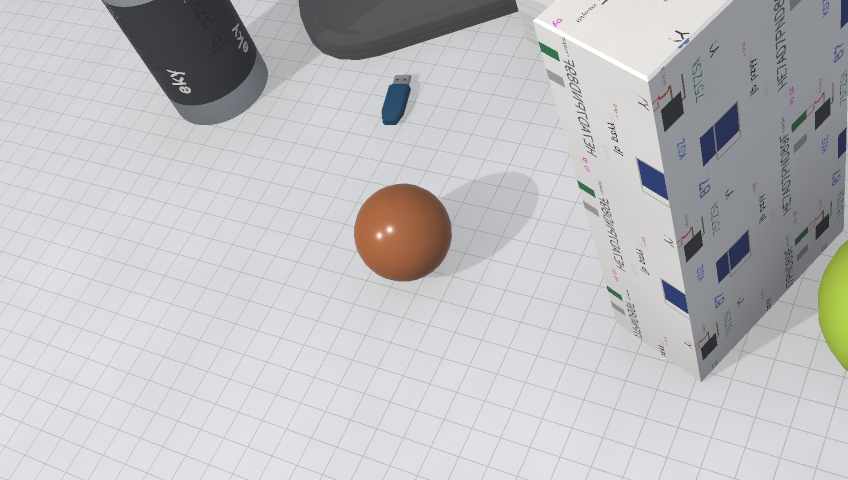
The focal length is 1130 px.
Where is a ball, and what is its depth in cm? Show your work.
Location: (402, 232)
Endpoints: (354, 233), (451, 233)
Apparent size = 451 - 354 = 97 px
Actual size ≈ 3.9 cm
Distance from the camera = focal length · actual size / apparent size = 1130 · 3.9 / 97 = 45.4 cm
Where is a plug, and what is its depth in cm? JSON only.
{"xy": [396, 100], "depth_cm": 52.3}
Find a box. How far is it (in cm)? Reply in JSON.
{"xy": [702, 155], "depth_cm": 31.8}
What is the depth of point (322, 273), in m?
0.48
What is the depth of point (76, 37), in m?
0.63
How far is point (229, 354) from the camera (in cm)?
47.2
